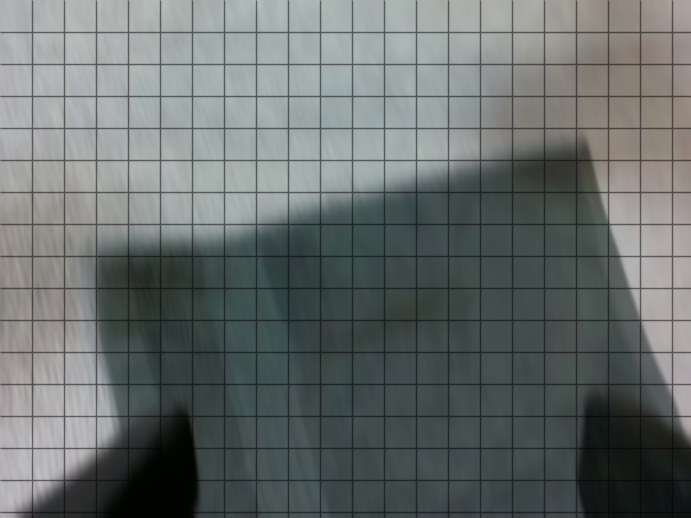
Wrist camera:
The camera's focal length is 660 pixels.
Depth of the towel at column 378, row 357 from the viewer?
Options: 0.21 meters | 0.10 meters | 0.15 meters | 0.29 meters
0.29 meters
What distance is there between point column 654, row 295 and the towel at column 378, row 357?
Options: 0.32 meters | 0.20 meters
0.20 meters
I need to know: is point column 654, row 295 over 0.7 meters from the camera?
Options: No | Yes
No
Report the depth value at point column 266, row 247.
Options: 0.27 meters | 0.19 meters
0.27 meters
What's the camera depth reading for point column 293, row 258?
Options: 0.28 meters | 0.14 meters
0.28 meters
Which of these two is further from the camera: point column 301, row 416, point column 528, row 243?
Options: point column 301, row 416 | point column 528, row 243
point column 528, row 243
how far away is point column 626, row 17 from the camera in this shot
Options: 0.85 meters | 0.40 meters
0.40 meters
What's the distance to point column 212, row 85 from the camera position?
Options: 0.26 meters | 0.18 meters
0.26 meters
